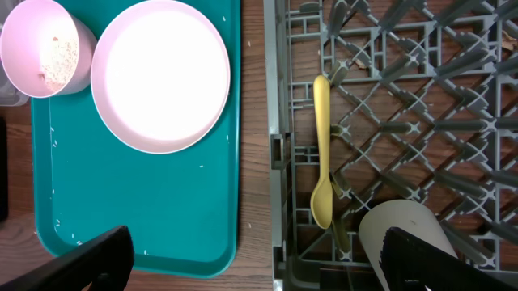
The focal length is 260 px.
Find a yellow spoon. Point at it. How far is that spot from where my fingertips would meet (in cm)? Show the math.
Where the fingertips would meet: at (256, 240), depth ≈ 9.5 cm
Yellow spoon: at (322, 192), depth ≈ 26.9 cm
Forward = object depth − fingertip depth = 26.9 − 9.5 = 17.4 cm
Right of the fingertips ≈ 6.8 cm
Down from the fingertips ≈ 1.5 cm
Distance = √(forward² + right² + down²) = √(17.4² + 6.8² + 1.5²) = 18.7 cm
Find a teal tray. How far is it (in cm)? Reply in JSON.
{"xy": [108, 186], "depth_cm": 36.6}
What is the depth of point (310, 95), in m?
0.29
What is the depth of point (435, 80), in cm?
26.3
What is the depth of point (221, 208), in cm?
33.4
